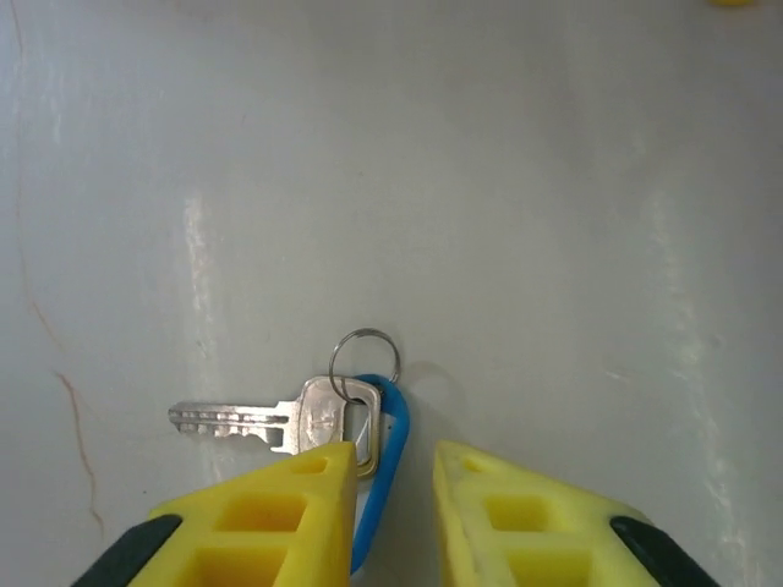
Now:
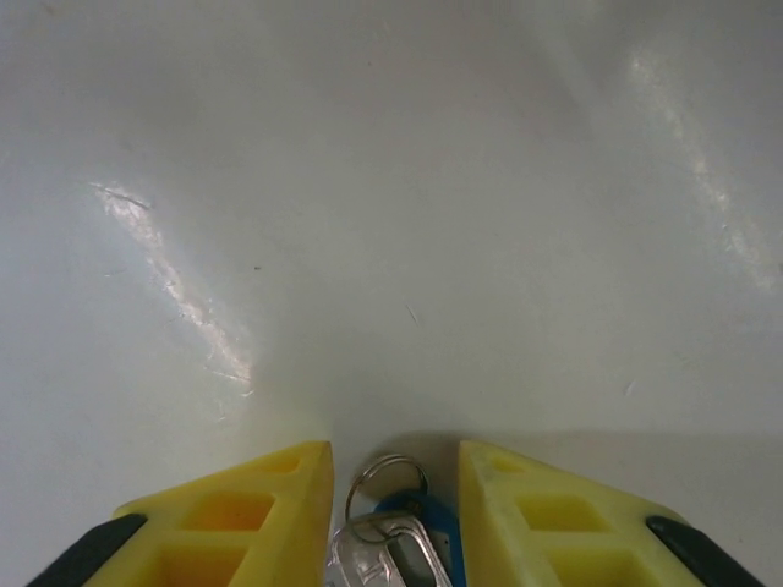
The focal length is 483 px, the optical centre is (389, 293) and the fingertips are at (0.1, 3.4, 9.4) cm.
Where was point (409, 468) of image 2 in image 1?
[385, 348]
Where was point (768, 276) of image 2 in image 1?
[703, 344]
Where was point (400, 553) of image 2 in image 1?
[351, 418]
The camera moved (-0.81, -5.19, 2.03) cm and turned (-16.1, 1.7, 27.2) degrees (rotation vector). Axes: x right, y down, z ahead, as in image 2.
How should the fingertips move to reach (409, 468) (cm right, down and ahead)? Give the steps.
In image 1: (385, 348)
Lens distortion: small
With the camera's turn undone = (385, 348) rotated by (16.1, -1.7, -27.2) degrees = (365, 215)
Shift in y = 215 - 468 = -253 px
Pixels from centre = 215 - 293 = -78 px
Depth = (focal length * move down - pixels from centre * move ahead) / shift = (483 * (-5.19) - (-78) * 2.03) / (-253) = (-2506.77 - (-158.34)) / (-253) = -2348.43 / (-253) = 9.3 cm
Right of the camera = (x - centre x) * depth / focal length = (409 - 389) * 9.3 / 483 = 0.4 cm
Down from the camera = (y - centre y) * depth / focal length = (468 - 293) * 9.3 / 483 = 3.4 cm
Offset = (right, down, depth) - fingertips = (0.4, 3.4, 9.3) - (0.1, 3.4, 9.4) = (0.3, 0.0, -0.1) cm
Between the fingers? yes
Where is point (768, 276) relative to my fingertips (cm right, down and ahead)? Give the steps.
In image 1: (703, 344)
Lens distortion: small
With the camera's turn undone = (703, 344) rotated by (16.1, -1.7, -27.2) degrees = (655, 60)
Shift in y = 60 - 276 = -216 px
Pixels from centre = 60 - 293 = -233 px
Depth = (focal length * move down - pixels from centre * move ahead) / shift = (483 * (-5.19) - (-233) * 2.03) / (-216) = (-2506.77 - (-472.99)) / (-216) = -2033.78 / (-216) = 9.4 cm
Right of the camera = (x - centre x) * depth / focal length = (768 - 389) * 9.4 / 483 = 7.4 cm
Down from the camera = (y - centre y) * depth / focal length = (276 - 293) * 9.4 / 483 = -0.3 cm
Offset = (right, down, depth) - fingertips = (7.4, -0.3, 9.4) - (0.1, 3.4, 9.4) = (7.3, -3.7, 0.0) cm
Between the fingers? no
